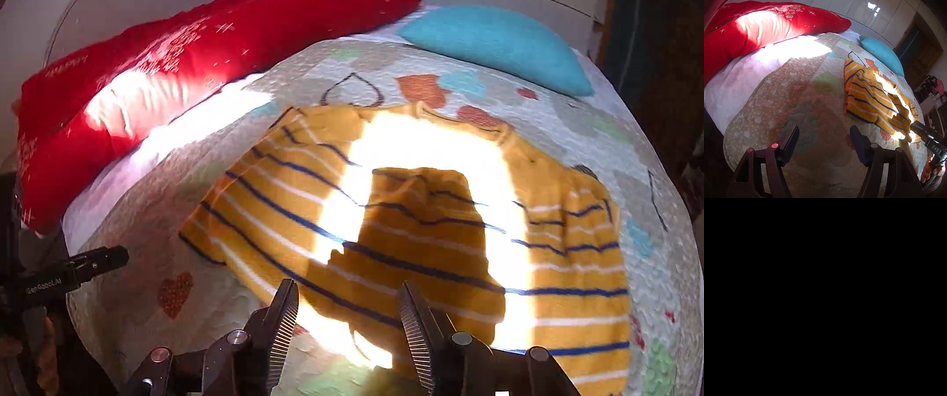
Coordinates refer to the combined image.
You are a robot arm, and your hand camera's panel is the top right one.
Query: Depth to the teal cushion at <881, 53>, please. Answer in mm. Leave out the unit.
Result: 498
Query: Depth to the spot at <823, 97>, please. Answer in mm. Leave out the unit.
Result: 200
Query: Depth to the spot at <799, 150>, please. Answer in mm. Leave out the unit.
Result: 121
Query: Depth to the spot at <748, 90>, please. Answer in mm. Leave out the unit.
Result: 146
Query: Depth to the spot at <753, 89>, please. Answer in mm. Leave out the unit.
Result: 152
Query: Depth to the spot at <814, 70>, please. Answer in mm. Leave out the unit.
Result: 243
